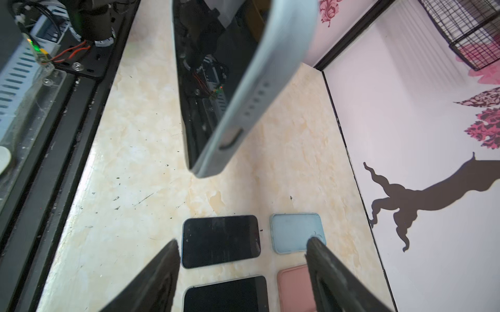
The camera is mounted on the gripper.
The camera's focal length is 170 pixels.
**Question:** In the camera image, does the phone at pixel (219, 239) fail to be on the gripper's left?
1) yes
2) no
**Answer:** 2)

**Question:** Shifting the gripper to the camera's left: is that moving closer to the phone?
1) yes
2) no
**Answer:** 1)

